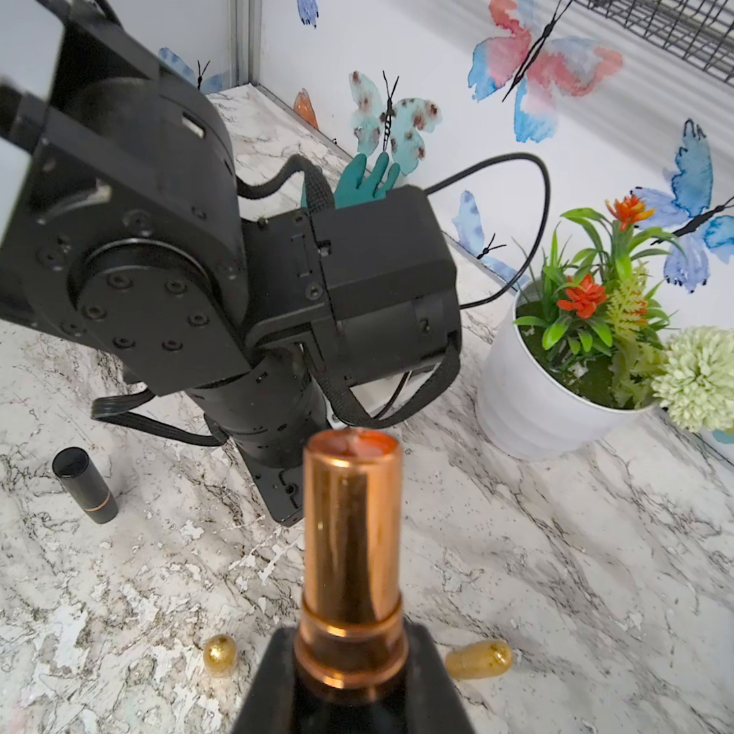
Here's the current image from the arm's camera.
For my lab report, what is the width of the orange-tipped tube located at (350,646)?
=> My estimate is 1.5 cm.
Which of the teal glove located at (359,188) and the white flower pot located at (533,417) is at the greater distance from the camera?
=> Probably the teal glove.
